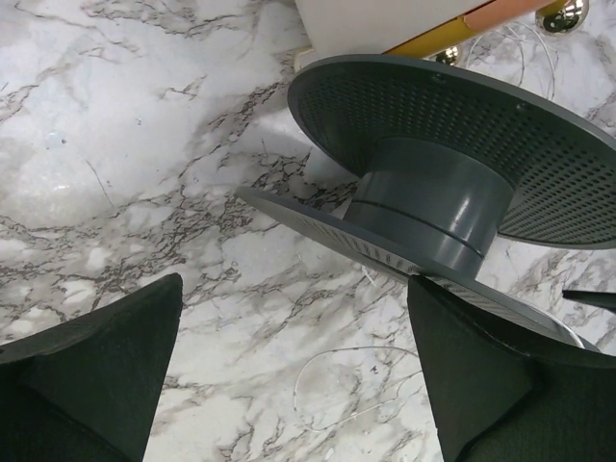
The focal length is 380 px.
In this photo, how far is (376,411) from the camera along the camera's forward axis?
0.36 m

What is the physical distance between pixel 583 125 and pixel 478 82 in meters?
0.04

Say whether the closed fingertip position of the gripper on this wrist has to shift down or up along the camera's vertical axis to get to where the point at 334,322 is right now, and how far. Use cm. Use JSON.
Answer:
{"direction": "down", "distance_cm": 5.6}

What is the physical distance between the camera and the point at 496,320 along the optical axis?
0.10 m

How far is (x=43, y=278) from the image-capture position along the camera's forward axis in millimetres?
229

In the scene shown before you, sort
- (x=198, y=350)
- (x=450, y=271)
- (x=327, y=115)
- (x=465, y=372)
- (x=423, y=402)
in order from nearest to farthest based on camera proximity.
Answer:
1. (x=465, y=372)
2. (x=450, y=271)
3. (x=327, y=115)
4. (x=198, y=350)
5. (x=423, y=402)

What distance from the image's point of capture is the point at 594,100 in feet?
1.41

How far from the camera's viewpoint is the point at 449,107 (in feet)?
0.49

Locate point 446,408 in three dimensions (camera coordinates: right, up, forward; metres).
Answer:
(0.038, -0.049, 0.107)

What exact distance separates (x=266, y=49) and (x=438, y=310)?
0.23m

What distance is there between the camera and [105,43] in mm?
223

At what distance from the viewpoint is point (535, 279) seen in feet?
1.43

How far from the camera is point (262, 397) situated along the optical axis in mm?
308

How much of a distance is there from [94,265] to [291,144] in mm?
157

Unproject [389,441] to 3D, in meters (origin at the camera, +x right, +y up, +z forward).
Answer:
(0.079, -0.208, 0.378)

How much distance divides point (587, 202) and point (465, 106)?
0.232 ft

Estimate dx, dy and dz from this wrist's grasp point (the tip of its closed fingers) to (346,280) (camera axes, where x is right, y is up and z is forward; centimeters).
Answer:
(3.7, -2.0, 17.5)

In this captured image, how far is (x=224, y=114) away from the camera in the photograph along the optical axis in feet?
0.85

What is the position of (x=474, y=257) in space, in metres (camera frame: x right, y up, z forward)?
(0.076, -0.010, 0.176)

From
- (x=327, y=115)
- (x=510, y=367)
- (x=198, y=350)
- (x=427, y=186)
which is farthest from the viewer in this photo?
(x=198, y=350)

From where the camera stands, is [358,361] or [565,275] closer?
[358,361]

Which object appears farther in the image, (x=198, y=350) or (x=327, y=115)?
(x=198, y=350)

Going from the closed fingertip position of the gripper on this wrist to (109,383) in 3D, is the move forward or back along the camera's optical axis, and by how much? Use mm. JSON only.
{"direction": "back", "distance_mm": 55}

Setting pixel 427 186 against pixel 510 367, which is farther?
pixel 427 186

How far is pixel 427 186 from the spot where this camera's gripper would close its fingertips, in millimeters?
78

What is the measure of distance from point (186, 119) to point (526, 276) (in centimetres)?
39.5

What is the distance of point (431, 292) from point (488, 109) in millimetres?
72
